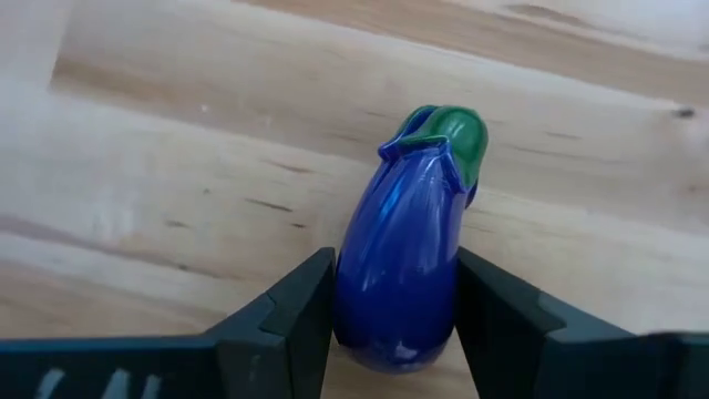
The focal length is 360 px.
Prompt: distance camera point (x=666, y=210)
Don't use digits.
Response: Twelve centimetres

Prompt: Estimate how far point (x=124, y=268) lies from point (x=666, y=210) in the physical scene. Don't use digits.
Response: Eighteen centimetres

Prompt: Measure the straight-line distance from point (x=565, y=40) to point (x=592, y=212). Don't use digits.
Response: Six centimetres

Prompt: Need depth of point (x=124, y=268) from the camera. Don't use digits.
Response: Eleven centimetres

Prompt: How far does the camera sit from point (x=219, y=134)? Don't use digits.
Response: Twelve centimetres

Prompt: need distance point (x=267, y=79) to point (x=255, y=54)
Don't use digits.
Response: One centimetre

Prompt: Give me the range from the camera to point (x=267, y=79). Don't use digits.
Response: Twelve centimetres

